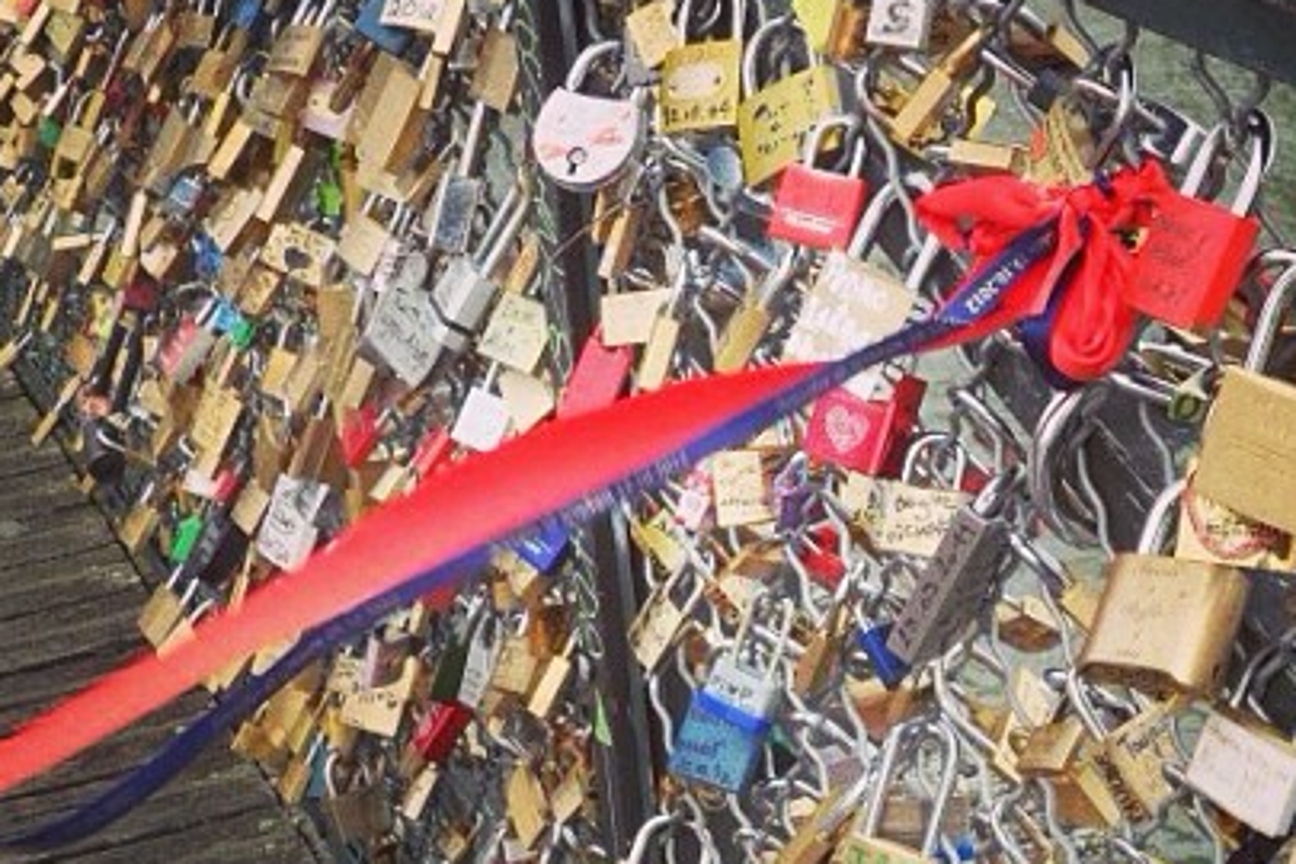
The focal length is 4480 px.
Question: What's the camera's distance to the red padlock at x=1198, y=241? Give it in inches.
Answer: 49.3 inches

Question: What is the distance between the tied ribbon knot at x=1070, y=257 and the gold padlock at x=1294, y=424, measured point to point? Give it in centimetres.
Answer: 10.6 centimetres

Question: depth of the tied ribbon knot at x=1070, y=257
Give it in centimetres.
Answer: 129.0 centimetres

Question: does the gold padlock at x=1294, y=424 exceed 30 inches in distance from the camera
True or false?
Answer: true

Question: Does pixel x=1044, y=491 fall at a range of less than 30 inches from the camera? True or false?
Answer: false

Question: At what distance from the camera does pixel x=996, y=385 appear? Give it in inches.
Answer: 55.5 inches

